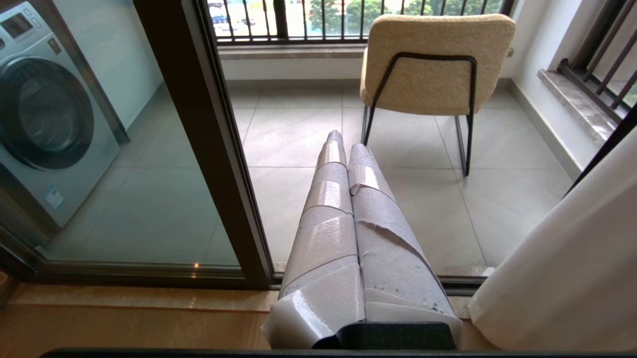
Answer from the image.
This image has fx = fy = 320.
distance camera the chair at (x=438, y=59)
Looks like 1.22 metres.

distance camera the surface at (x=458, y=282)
Looks like 1.17 metres.

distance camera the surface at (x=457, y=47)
Looks like 1.17 metres.

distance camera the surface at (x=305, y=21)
Looks like 2.17 metres.

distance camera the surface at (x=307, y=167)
Looks like 1.78 metres.

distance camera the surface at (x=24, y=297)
Looks like 1.27 metres.

